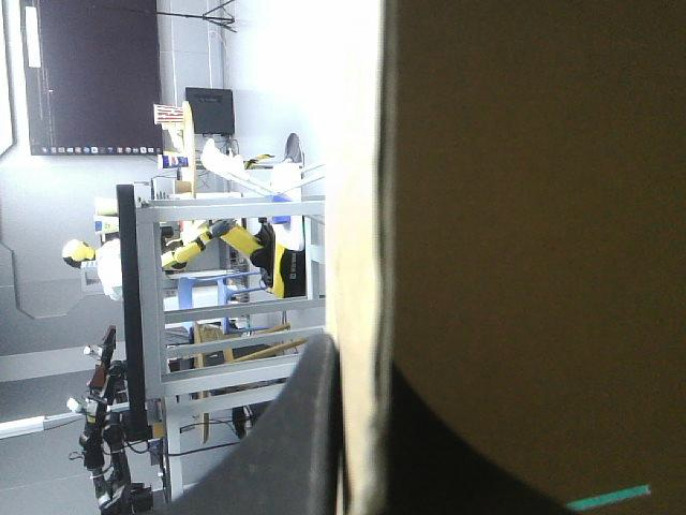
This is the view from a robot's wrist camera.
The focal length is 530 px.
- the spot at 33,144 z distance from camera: 4.143 metres
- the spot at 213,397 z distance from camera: 1.487 metres
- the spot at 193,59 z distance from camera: 4.554 metres
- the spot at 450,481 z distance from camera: 0.064 metres
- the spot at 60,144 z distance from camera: 4.216 metres
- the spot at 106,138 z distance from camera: 4.331 metres
